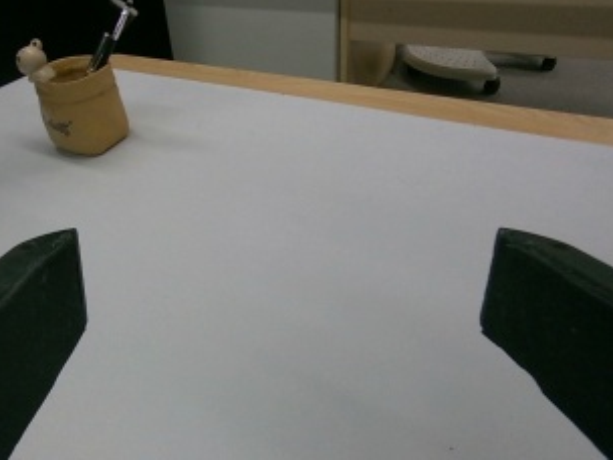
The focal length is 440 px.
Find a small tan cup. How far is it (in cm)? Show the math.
Position in the image: (85, 118)
Endpoints: (66, 59), (96, 153)
Apparent size = sqrt((96 - 66)^2 + (153 - 59)^2) = 99 px
Actual size ≈ 10.0 cm
Distance = focal length * actual size / apparent size = 440 * 10.0 / 99 = 44.4 cm
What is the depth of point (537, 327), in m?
0.08
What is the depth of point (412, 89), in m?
1.84
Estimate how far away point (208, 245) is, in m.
0.31
